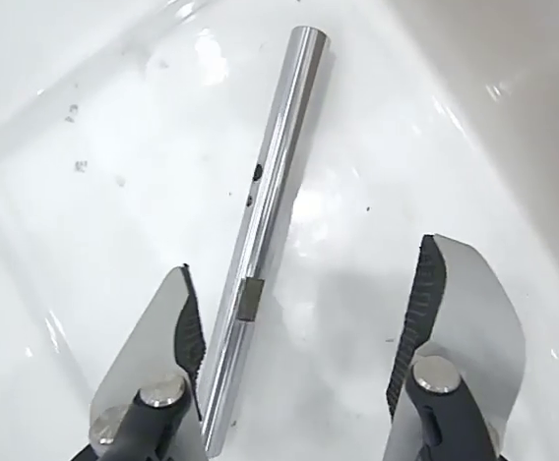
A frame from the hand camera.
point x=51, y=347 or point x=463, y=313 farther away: point x=51, y=347
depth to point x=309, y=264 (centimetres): 17.1
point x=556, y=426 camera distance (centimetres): 14.9
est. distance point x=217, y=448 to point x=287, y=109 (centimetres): 12.6
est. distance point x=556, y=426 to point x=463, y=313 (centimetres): 9.8
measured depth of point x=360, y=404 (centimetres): 16.4
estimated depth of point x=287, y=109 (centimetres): 17.1
